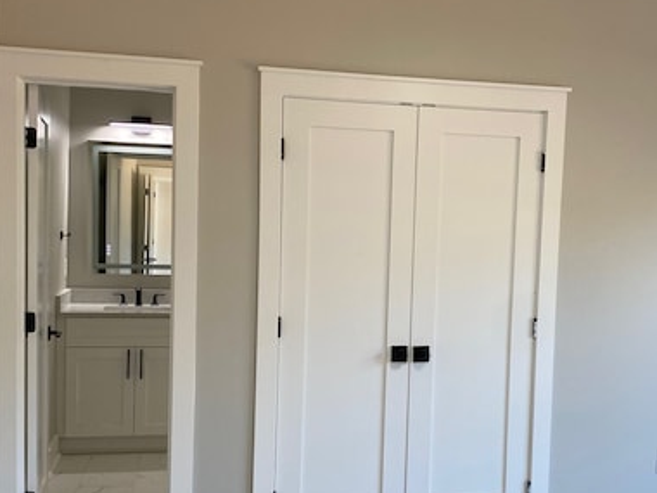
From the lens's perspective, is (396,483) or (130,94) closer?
(396,483)

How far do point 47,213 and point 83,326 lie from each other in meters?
1.02

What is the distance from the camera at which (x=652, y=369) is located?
3648 mm

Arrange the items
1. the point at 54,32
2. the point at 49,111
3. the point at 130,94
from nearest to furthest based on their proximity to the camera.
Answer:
1. the point at 54,32
2. the point at 49,111
3. the point at 130,94

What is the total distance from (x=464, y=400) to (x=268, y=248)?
3.83ft

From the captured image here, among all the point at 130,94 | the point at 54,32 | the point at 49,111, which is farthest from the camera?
the point at 130,94

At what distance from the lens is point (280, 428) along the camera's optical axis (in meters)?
3.42

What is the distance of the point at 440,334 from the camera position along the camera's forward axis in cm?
353

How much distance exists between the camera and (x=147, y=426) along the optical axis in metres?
4.99

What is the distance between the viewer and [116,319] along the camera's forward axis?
4914 mm

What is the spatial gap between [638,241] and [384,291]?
1279 mm

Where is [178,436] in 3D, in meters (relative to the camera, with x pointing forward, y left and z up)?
(3.34, 0.64, -0.83)

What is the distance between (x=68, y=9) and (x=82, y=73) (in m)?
0.27

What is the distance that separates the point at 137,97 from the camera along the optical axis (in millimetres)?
5398

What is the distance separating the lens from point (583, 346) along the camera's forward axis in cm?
360

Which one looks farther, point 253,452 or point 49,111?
point 49,111

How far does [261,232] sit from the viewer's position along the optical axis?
336 centimetres

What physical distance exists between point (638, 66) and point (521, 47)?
0.60 meters

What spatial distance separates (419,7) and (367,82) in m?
0.42

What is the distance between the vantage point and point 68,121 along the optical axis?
5.24 m

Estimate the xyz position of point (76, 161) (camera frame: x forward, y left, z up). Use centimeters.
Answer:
(534, 168, 56)

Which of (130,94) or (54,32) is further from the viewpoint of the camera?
(130,94)

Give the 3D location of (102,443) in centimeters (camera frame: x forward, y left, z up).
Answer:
(501, 145, -127)
